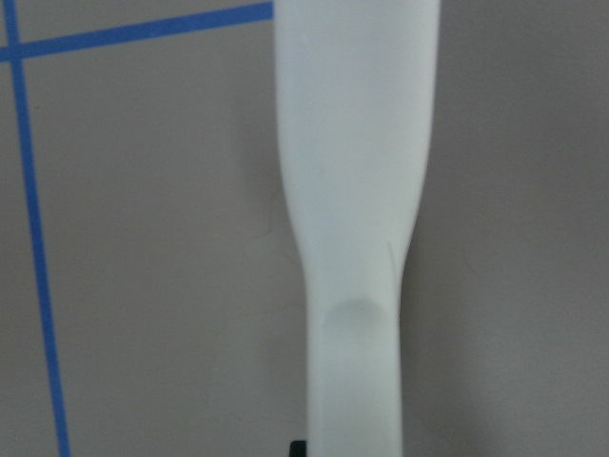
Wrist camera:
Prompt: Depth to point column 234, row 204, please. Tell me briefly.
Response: From the lens, point column 234, row 204 is about 0.278 m away.

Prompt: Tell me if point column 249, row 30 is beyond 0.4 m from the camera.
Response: No.

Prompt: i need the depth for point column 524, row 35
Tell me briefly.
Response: In camera coordinates, point column 524, row 35 has a depth of 0.235 m.

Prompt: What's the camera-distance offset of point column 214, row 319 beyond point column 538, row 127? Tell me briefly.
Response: The depth of point column 214, row 319 exceeds that of point column 538, row 127 by 0.050 m.

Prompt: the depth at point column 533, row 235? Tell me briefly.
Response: Point column 533, row 235 has a depth from the camera of 0.244 m.

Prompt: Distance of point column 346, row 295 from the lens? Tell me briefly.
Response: From where the picture was taken, point column 346, row 295 is about 0.199 m away.

